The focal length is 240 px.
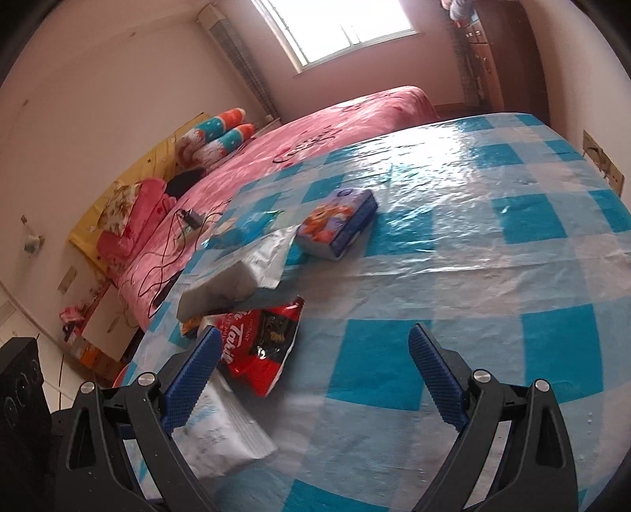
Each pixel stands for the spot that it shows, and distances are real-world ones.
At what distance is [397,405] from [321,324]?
8.1cm

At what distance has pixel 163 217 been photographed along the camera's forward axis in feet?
4.997

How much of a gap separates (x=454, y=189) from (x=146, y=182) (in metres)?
1.891

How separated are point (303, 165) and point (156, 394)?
1.436 feet

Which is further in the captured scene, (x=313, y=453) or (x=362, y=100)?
(x=362, y=100)

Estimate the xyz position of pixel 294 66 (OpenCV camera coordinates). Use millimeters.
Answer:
(-264, -2202, 2094)

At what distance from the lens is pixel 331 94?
2.229 m

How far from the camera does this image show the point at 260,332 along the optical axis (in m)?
0.157

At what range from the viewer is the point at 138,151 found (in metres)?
1.662

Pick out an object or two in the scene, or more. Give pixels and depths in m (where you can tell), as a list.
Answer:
- pink bed (315, 129)
- red snack wrapper (260, 346): 0.152 m
- cartoon tissue pack (339, 225): 0.199 m
- silver-white pack (237, 276): 0.180 m

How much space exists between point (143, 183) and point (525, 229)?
1957mm

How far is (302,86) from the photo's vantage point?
7.417ft

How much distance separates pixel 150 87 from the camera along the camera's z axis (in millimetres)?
1587

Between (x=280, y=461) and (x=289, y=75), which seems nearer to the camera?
(x=280, y=461)

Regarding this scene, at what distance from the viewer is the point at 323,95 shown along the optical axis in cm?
226.7

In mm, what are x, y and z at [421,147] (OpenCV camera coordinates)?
(140, -154, 283)

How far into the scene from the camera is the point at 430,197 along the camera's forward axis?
20.9 cm

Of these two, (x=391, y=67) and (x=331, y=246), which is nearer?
(x=331, y=246)
